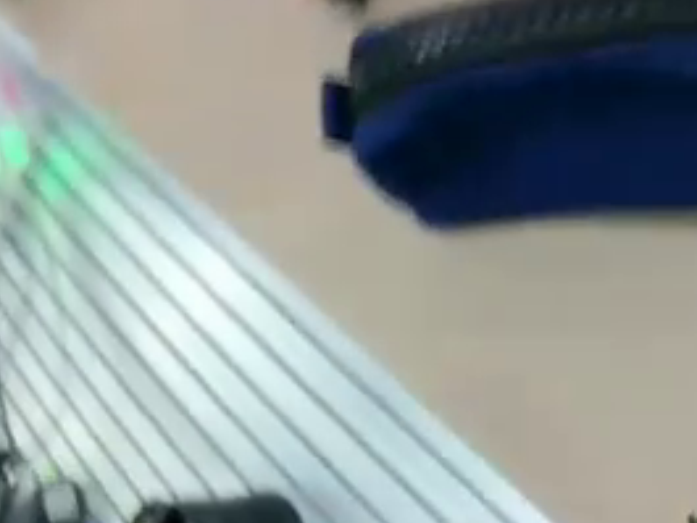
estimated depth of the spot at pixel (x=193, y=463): 71.0 cm
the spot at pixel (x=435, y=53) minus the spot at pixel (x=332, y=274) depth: -14.2 cm
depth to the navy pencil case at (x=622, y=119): 32.4 cm
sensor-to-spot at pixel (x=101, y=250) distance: 80.9 cm
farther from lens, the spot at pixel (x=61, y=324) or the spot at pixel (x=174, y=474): the spot at pixel (x=61, y=324)
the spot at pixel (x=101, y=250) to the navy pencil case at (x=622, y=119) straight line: 57.6 cm
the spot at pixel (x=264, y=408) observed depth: 67.1 cm
